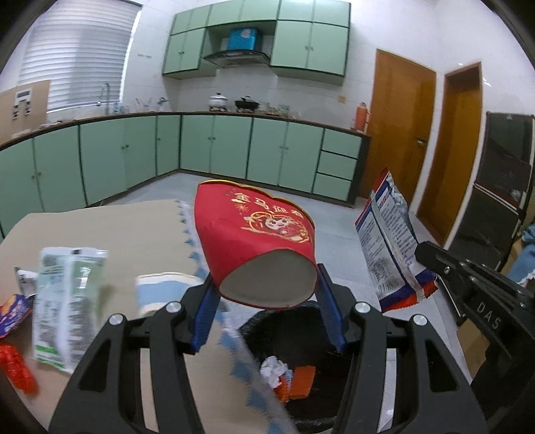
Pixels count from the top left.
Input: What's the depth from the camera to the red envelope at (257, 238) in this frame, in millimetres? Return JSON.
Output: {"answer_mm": 89}
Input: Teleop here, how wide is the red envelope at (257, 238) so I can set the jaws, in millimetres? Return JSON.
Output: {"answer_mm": 57}
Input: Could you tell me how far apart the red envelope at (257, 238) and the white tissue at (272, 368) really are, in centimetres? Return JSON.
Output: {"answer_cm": 53.2}
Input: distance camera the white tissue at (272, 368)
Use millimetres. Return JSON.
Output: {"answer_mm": 447}
